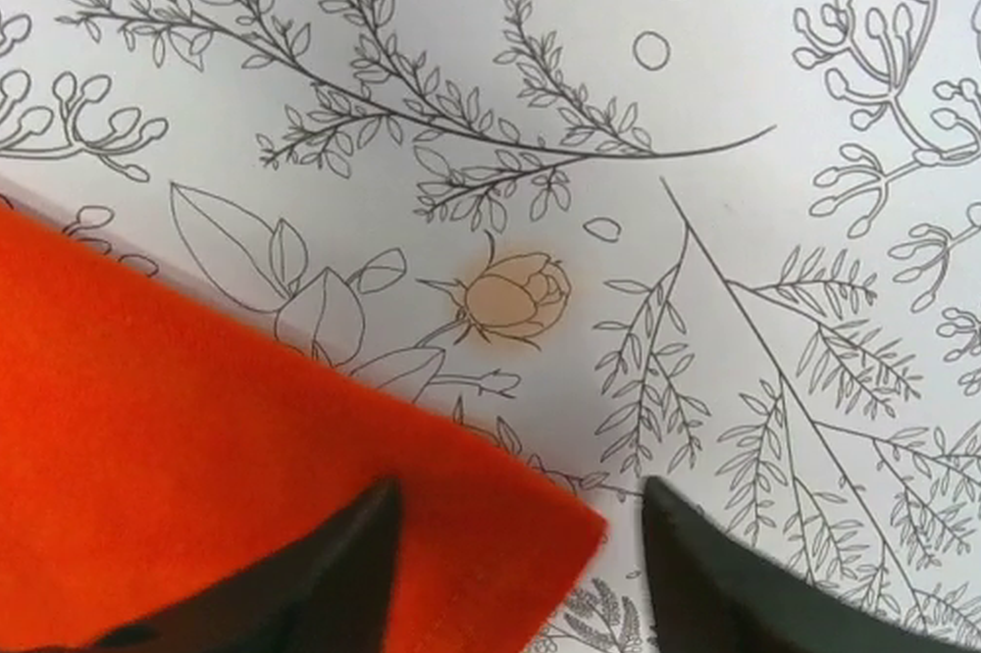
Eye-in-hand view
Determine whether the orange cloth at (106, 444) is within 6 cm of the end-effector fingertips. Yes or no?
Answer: no
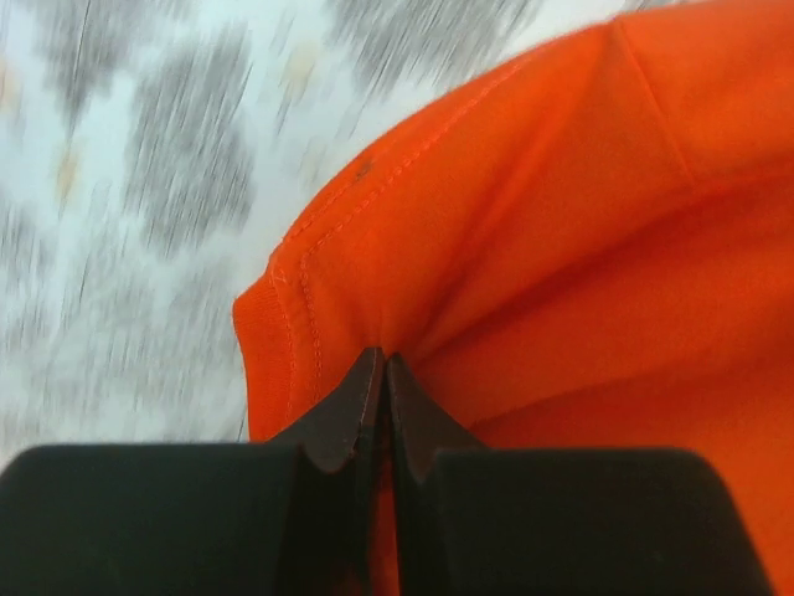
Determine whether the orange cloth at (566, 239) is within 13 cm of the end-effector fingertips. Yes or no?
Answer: yes
